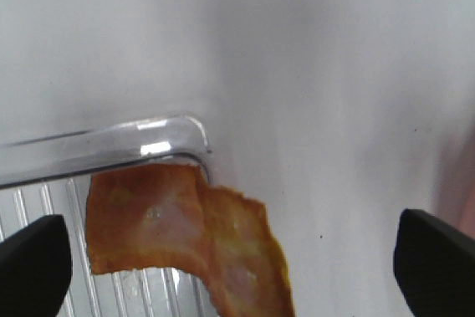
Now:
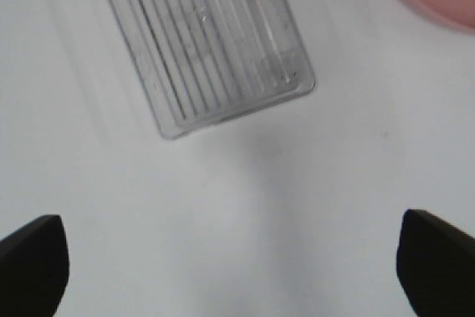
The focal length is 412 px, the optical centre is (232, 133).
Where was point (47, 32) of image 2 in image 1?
out of view
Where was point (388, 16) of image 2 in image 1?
out of view
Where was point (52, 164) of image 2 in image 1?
out of view
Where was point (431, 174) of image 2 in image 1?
out of view
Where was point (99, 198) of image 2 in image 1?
out of view
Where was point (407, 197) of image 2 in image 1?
out of view
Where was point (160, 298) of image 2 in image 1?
out of view
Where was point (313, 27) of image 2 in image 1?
out of view
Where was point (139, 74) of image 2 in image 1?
out of view
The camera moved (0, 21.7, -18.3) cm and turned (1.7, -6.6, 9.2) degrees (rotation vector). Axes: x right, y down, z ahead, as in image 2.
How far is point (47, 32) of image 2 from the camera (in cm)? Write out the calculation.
In image 1: out of view, so can't triangulate
Depth ~ 37.2 cm
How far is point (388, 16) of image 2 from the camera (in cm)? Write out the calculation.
In image 1: out of view, so can't triangulate
Depth ~ 36.1 cm
